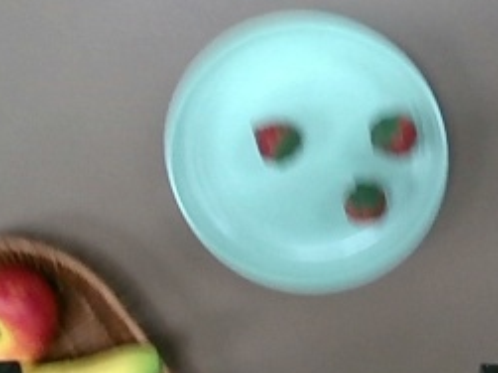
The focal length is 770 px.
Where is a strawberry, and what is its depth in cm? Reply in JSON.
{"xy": [395, 131], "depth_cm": 53.5}
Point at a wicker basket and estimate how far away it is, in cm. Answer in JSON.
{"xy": [94, 318], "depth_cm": 59.7}
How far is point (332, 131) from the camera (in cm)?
55.9
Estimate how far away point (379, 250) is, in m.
0.559
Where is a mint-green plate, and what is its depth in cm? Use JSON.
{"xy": [320, 72], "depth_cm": 55.2}
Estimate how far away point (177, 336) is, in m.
0.602
